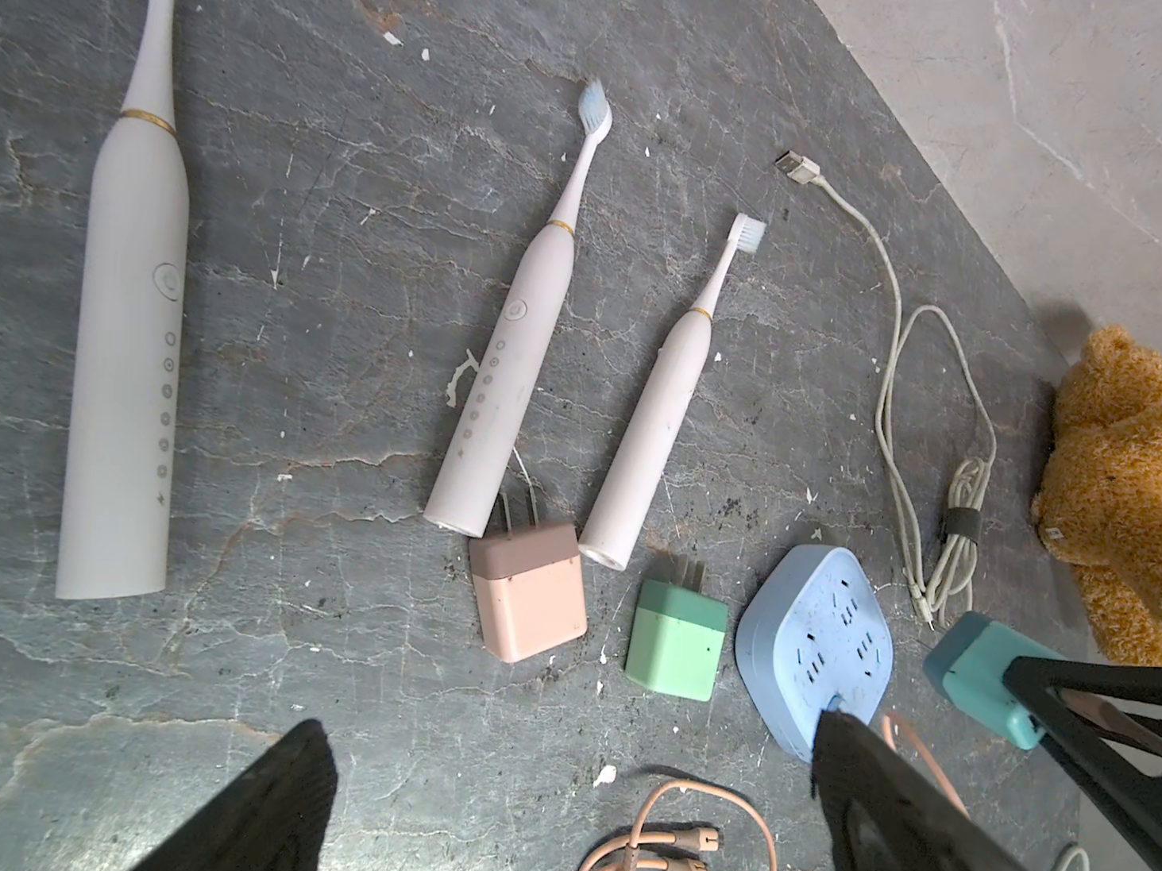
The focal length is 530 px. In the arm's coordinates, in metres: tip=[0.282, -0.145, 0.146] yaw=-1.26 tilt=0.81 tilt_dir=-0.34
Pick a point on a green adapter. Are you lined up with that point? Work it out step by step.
Green adapter: at (682, 620)
Going straight down, the gripper lands at: (391, 641)
Gap right in the picture ≈ 0.125 m
Gap up in the picture ≈ 0.001 m
Picture right, in the arm's axes = (cos(yaw), sin(yaw)) = (cos(-1.26), sin(-1.26)) = (0.306, -0.952)
Picture up, in the arm's axes = (-sin(yaw), cos(yaw)) = (0.952, 0.306)
Move = gap right × picture right + gap up × picture up = 0.125 × (0.306, -0.952) + 0.001 × (0.952, 0.306) = (0.039, -0.119) m
New position = tip + move = (0.282, -0.145) + (0.039, -0.119) = (0.321, -0.264) m
Distance to move = √(0.039² + (-0.119)²) = 0.125 m
Lined up (within 0.02 m)? 0.125 ≥ 0.02, so no
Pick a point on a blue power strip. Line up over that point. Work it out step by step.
Blue power strip: at (814, 637)
Going straight down, the gripper lands at: (391, 641)
Gap right in the picture ≈ 0.218 m
Gap up in the picture ≈ -0.013 m
Picture right, in the arm's axes = (cos(yaw), sin(yaw)) = (cos(-1.26), sin(-1.26)) = (0.306, -0.952)
Picture up, in the arm's axes = (-sin(yaw), cos(yaw)) = (0.952, 0.306)
Move = gap right × picture right + gap up × picture up = 0.218 × (0.306, -0.952) + (-0.013) × (0.952, 0.306) = (0.054, -0.212) m
New position = tip + move = (0.282, -0.145) + (0.054, -0.212) = (0.336, -0.357) m
Distance to move = √(0.054² + (-0.212)²) = 0.219 m
Lined up before the move (within 0.02 m)? 0.219 ≥ 0.02, so no
